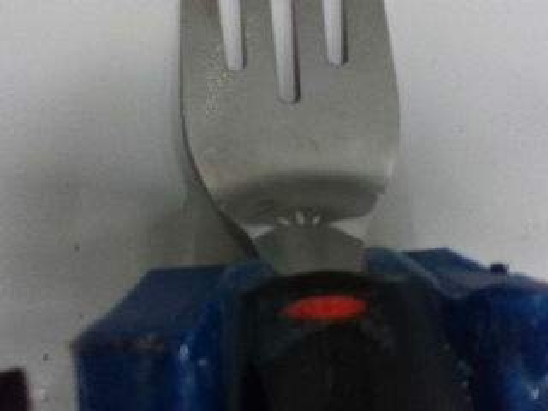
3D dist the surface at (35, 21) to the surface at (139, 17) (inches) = 0.9
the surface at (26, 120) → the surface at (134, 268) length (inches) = 1.6
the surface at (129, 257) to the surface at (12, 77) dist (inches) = 1.9
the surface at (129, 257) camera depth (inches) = 4.2
